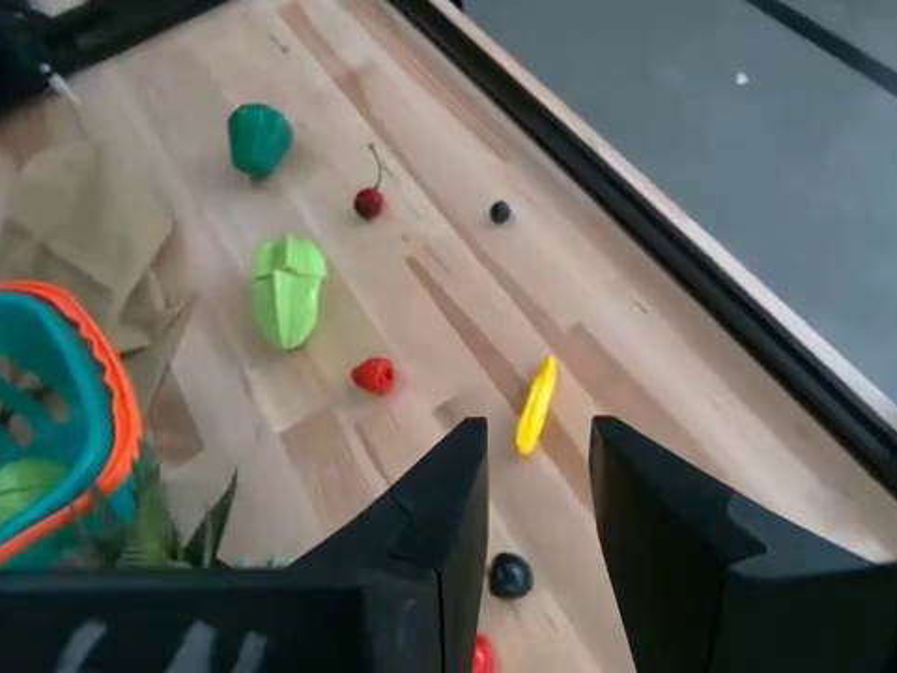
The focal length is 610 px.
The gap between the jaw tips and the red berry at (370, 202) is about 38 centimetres.
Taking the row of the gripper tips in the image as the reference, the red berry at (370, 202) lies above it.
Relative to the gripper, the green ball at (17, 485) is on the left.
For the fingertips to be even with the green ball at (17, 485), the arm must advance 20 centimetres.
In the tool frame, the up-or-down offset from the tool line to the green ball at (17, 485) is 14 centimetres down.
